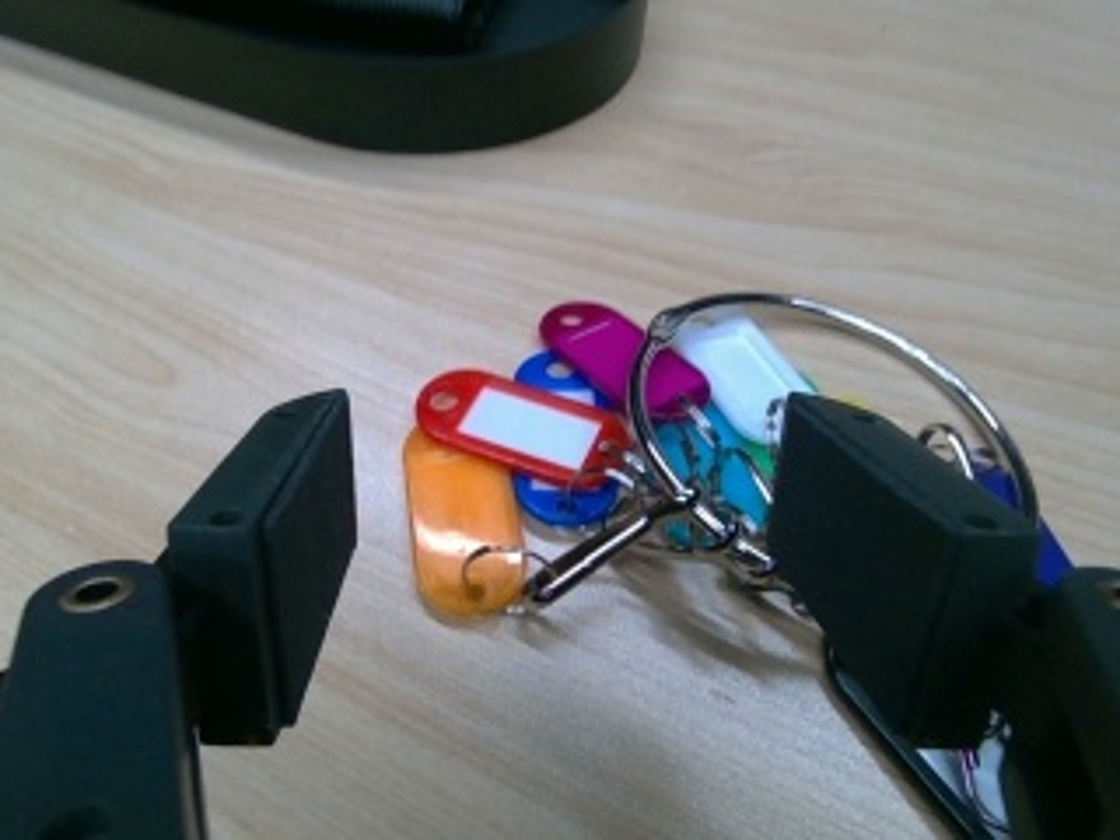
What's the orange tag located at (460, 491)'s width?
0.8 inches
